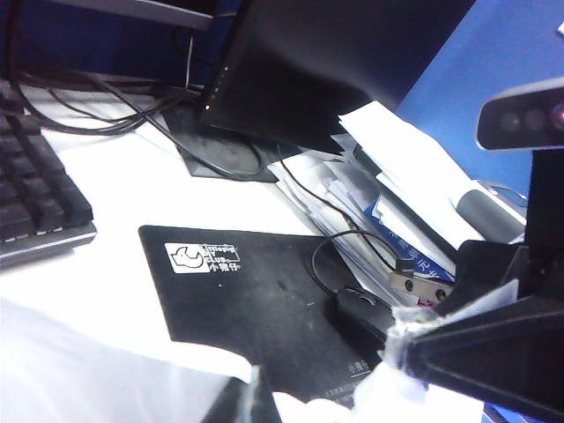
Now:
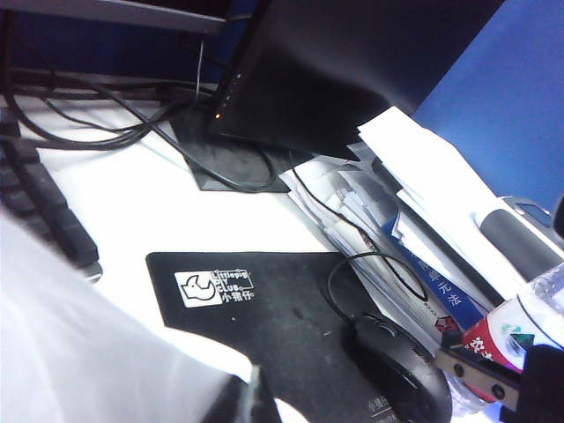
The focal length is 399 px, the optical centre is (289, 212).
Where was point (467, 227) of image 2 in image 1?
[443, 208]
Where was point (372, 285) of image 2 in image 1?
[354, 264]
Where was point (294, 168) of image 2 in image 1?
[282, 160]
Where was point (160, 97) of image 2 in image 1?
[154, 93]
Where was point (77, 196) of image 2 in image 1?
[75, 174]
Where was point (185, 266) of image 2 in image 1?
[175, 238]
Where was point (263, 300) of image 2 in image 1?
[249, 271]
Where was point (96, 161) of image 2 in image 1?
[95, 146]
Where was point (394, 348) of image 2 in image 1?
[373, 315]
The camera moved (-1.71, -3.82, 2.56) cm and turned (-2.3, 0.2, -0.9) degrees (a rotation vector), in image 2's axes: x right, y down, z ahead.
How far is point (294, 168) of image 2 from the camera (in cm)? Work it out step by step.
Match in image 1: (282, 160)
Lens distortion: small
Without the rotation = (282, 160) rotated by (2.3, -0.2, 0.9) degrees = (282, 143)
Shift in y = 143 - 168 = -25 px
Pixels from centre = 143 - 212 = -69 px
Depth = (focal length · move down - pixels from centre · move ahead) / shift = (399 · (-3.82) - (-69) · 2.56) / (-25) = (-1524.18 - (-176.64)) / (-25) = -1347.54 / (-25) = 53.9 cm
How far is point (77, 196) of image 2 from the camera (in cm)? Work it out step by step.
Match in image 1: (75, 174)
Lens distortion: small
Without the rotation = (75, 174) rotated by (2.3, -0.2, 0.9) degrees = (73, 154)
Shift in y = 154 - 196 = -42 px
Pixels from centre = 154 - 212 = -58 px
Depth = (focal length · move down - pixels from centre · move ahead) / shift = (399 · (-3.82) - (-58) · 2.56) / (-42) = (-1524.18 - (-148.48)) / (-42) = -1375.7 / (-42) = 32.8 cm
